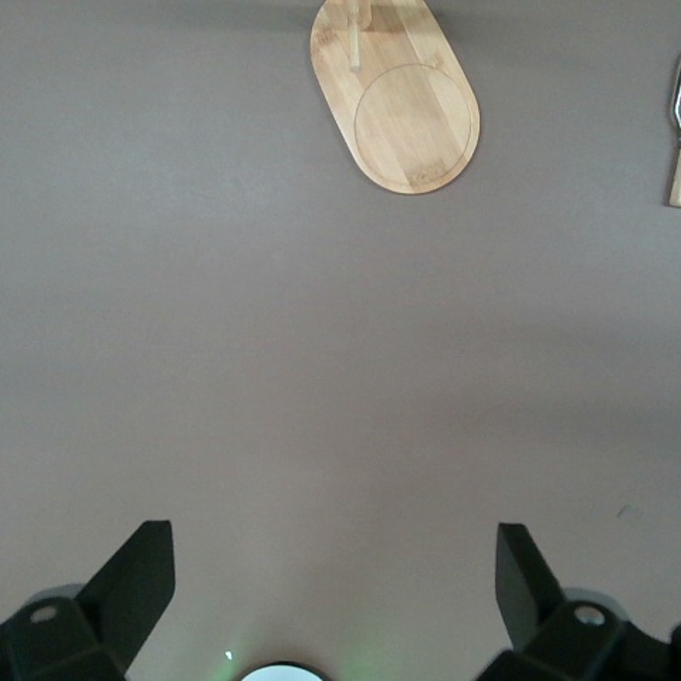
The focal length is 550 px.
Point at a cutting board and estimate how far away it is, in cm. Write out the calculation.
Position in the image: (403, 109)
Edges: (333, 117), (457, 60)
Size in pixels = sqrt((457 - 333)**2 + (117 - 60)**2) = 136 px
Physical size ~ 13.7 cm
Distance = focal length * physical size / size in pixels = 550 * 13.7 / 136 = 55.4 cm
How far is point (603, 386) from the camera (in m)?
0.62
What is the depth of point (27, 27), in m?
0.57
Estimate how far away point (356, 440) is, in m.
0.64
